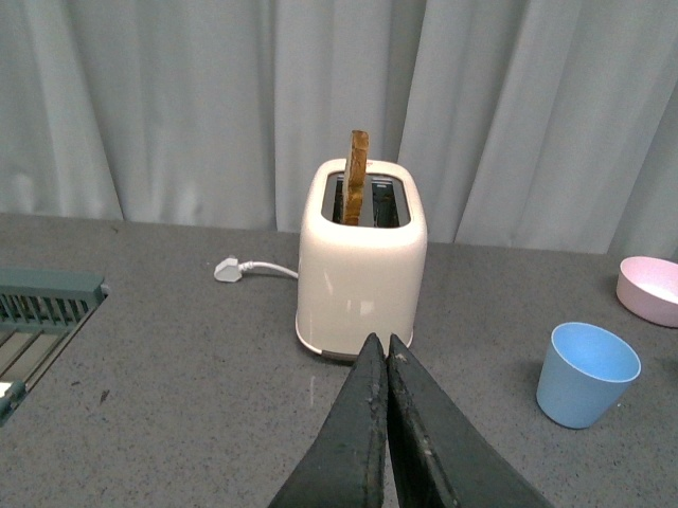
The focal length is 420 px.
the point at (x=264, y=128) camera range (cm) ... 65.7
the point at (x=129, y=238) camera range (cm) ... 68.8
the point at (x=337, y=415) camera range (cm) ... 7.0
